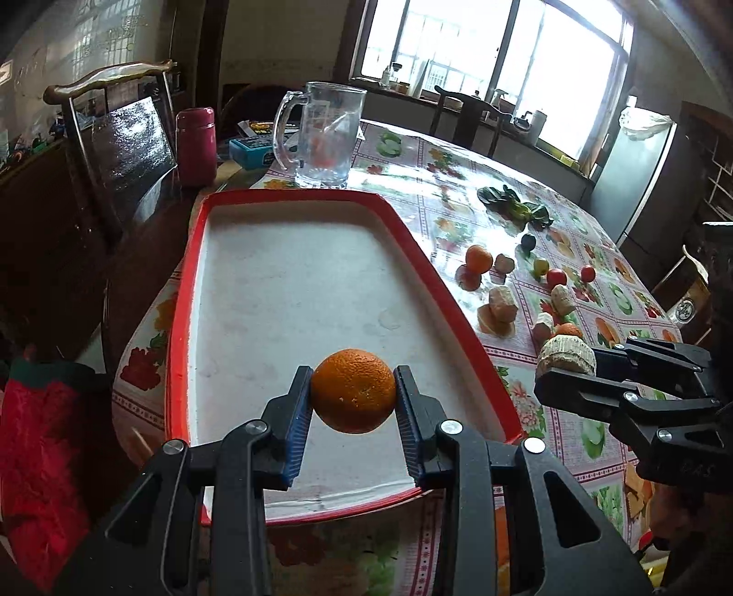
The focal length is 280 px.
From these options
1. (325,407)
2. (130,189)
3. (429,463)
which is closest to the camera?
(429,463)

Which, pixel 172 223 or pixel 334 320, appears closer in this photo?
pixel 334 320

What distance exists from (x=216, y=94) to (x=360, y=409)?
1926 mm

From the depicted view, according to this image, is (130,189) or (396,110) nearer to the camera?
(130,189)

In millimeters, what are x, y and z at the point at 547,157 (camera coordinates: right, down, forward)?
(1255, -921, 1323)

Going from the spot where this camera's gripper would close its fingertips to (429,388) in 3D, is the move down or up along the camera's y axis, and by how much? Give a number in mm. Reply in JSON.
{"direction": "down", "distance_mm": 29}

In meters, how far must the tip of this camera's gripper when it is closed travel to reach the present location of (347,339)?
0.079

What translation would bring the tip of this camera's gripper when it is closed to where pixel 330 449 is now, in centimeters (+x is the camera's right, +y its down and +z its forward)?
(-1.2, 5.3, 2.1)

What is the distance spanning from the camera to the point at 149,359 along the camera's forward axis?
168 mm

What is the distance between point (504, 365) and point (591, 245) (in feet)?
1.709

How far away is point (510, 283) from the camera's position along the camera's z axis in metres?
0.310

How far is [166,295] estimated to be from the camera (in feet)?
0.680

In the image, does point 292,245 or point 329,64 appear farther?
point 329,64

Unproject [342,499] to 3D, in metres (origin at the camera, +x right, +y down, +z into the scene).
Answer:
(-0.005, 0.112, 0.131)

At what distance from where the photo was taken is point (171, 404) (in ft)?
0.392

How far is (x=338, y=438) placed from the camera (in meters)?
0.157

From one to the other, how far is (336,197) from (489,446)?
0.304 m

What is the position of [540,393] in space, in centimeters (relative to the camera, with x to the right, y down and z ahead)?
(8.7, 4.3, 10.4)

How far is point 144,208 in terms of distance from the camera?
13.39 inches

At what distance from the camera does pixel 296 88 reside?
132.8 cm

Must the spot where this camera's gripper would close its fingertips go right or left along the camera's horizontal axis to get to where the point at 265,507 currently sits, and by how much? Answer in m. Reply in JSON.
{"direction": "left", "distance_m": 0.047}

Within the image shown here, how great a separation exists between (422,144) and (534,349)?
18.52 inches

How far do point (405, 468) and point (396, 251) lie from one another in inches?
8.35

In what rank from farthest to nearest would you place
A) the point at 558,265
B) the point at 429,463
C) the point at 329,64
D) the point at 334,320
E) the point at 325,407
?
the point at 329,64, the point at 558,265, the point at 334,320, the point at 325,407, the point at 429,463

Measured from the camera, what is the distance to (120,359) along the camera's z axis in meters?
0.179

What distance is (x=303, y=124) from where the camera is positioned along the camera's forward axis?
312 mm

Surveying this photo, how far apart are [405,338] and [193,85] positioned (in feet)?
5.629
